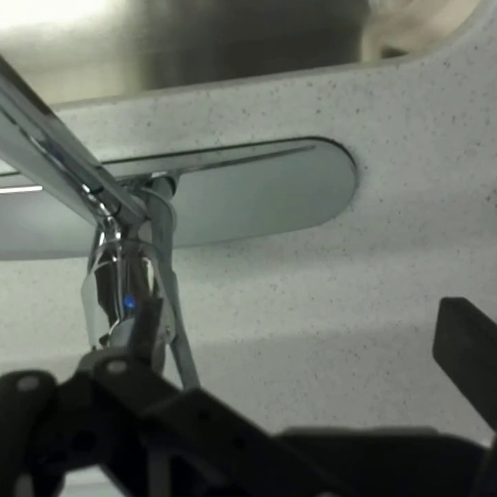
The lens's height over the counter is 25.1 cm.
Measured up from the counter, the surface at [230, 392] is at 4.9 cm.
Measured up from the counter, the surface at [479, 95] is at 0.0 cm.
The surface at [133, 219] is 5.0 cm above the counter.
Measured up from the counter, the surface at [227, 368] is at 2.8 cm.
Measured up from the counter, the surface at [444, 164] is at 0.0 cm.
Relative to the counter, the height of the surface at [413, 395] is 6.4 cm.
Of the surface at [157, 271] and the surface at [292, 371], the surface at [157, 271] is higher.
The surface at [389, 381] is 5.1 cm above the counter.
